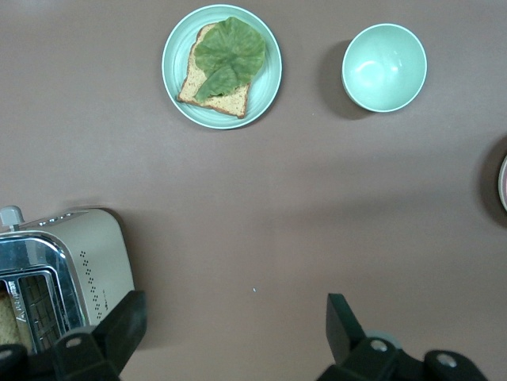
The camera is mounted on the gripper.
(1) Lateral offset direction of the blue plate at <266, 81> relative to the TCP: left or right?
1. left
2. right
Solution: 2
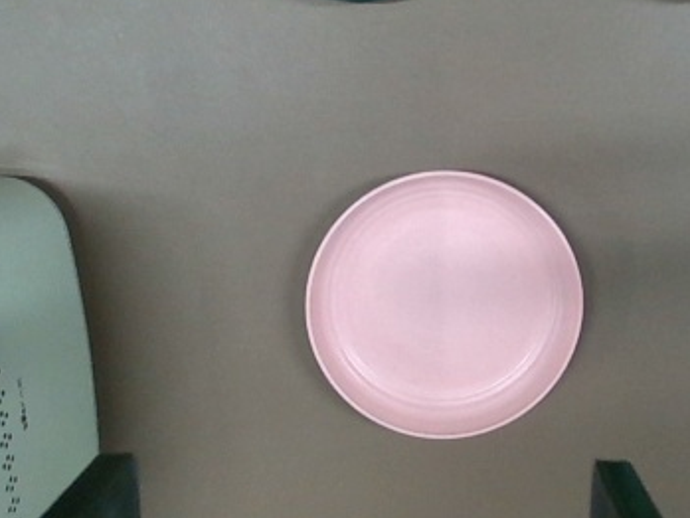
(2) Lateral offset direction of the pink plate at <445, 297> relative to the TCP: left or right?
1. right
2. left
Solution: 1
